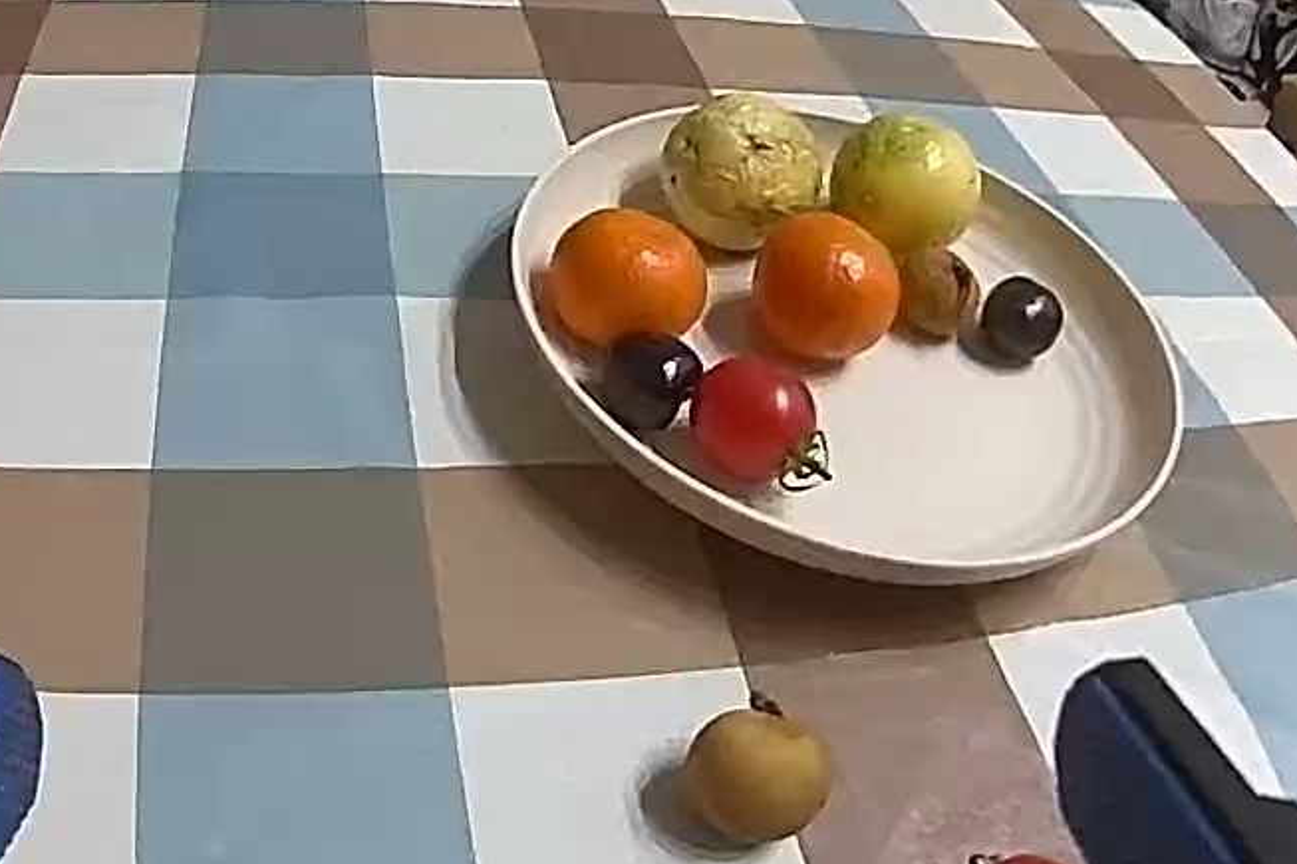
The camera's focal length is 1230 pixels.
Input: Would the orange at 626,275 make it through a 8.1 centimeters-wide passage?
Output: Yes.
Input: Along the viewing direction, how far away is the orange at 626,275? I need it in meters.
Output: That's 0.360 meters.
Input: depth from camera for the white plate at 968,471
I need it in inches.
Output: The camera is 14.4 inches from the white plate at 968,471.
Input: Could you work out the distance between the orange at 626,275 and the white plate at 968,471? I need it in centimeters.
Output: Roughly 12.4 centimeters.
